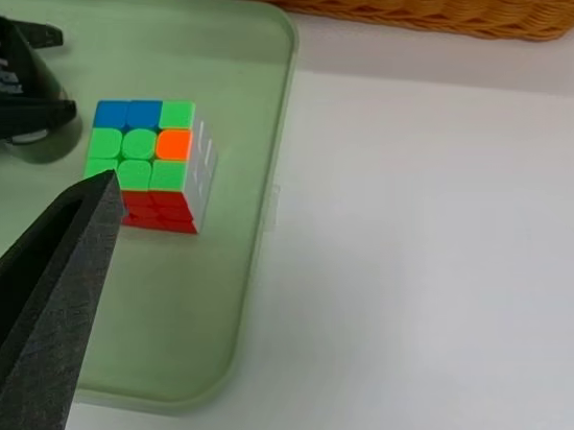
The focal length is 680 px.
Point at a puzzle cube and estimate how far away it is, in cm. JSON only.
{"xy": [148, 132], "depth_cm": 36.7}
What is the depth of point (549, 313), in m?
0.377
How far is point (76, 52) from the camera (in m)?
0.459
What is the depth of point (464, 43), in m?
0.454
